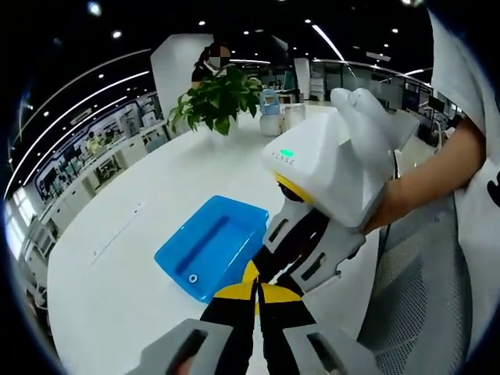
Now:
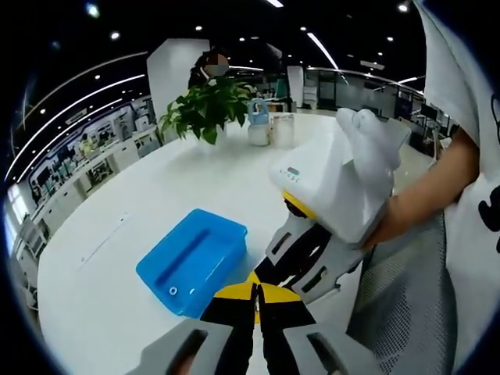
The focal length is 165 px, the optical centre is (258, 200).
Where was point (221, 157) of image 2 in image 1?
[234, 147]
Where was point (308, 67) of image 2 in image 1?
[314, 59]
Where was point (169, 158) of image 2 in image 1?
[181, 151]
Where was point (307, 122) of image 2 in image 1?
[316, 113]
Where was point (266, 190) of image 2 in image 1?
hidden
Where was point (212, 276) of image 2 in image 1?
[236, 261]
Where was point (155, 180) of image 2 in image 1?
[168, 171]
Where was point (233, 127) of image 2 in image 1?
[245, 118]
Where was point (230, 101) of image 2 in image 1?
[241, 92]
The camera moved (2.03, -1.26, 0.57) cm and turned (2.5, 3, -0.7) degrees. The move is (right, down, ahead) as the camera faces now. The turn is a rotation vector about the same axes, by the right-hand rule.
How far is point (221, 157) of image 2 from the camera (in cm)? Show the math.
In image 1: (234, 147)
Lens distortion: small
Corrected for the turn = (234, 147) rotated by (-2.5, -3, 0.7) degrees = (226, 154)
Disparity in x = 226 - 221 = 5 px, too small to triangulate
Depth: about 62.6 cm
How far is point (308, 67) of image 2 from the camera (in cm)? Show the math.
In image 1: (314, 59)
Lens distortion: too large to triangulate
Depth: about 384.1 cm
